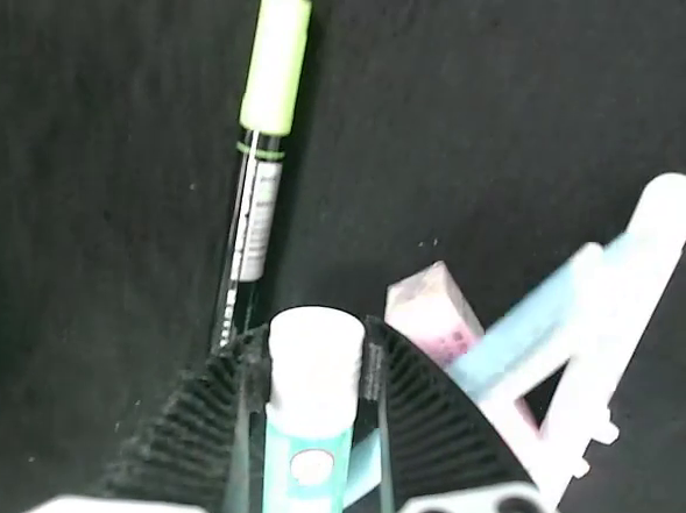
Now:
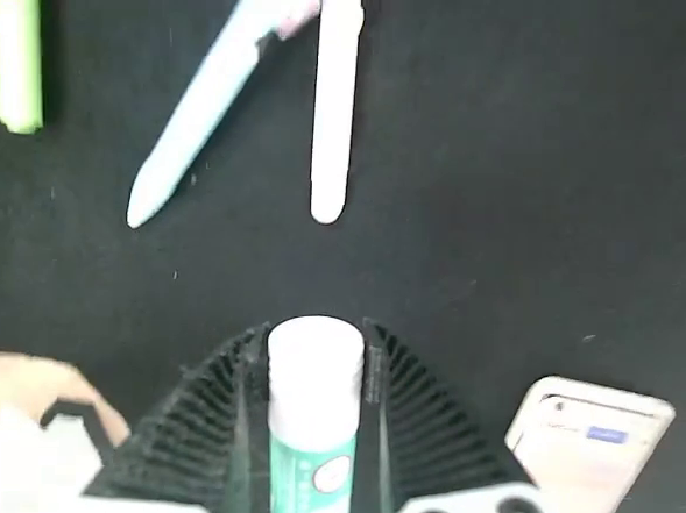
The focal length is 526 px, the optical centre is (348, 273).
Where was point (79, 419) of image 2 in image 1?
out of view
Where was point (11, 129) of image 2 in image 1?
hidden
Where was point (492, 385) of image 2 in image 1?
out of view
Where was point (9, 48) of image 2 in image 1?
hidden
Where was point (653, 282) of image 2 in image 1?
out of view
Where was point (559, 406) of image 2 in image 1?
out of view
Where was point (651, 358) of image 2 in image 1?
out of view
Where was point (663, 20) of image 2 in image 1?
out of view
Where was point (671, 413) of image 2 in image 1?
out of view
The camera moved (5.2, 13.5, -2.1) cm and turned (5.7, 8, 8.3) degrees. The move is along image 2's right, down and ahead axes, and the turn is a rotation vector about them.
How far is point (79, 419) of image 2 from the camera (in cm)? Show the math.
In image 1: out of view, so can't triangulate
Depth by eye ~ 21.0 cm
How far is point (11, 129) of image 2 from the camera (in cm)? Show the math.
In image 1: hidden, so can't triangulate
Depth by eye ~ 17.3 cm
